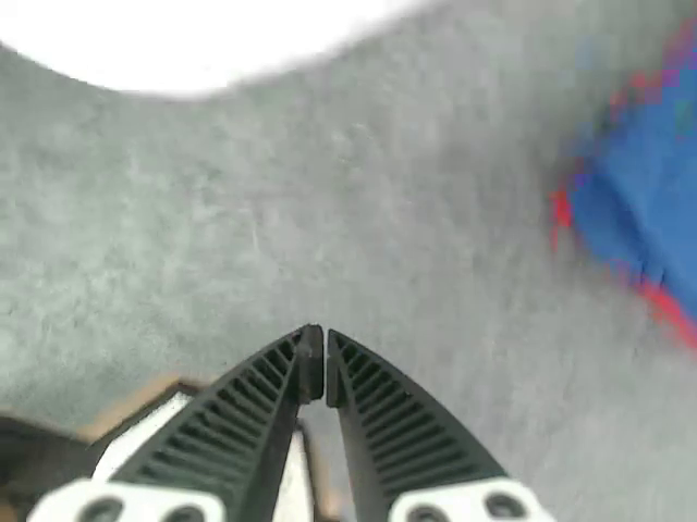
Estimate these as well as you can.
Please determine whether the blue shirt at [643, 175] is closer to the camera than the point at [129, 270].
Yes

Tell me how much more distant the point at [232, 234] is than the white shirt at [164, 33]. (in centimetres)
2.9cm

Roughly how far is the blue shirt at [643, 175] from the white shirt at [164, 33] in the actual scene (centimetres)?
18.4cm

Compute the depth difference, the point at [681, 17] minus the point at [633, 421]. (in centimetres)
-6.8cm

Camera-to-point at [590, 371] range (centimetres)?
24.8cm

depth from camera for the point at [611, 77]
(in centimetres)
20.0cm

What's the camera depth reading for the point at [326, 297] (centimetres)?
22.9cm

